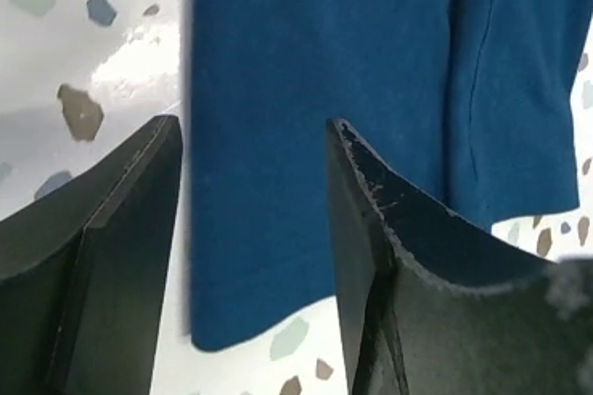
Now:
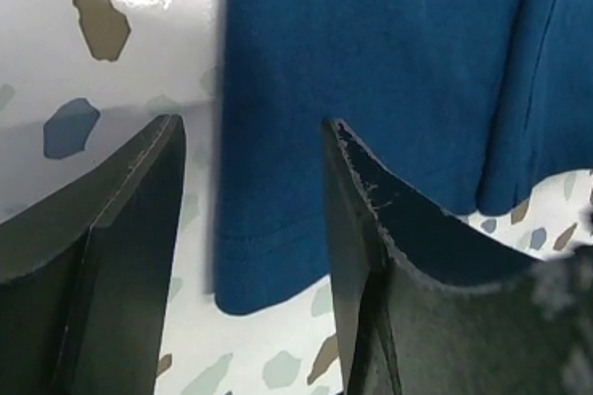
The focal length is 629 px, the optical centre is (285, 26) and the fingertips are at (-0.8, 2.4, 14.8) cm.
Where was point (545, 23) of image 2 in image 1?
[469, 91]
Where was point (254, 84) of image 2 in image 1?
[213, 154]
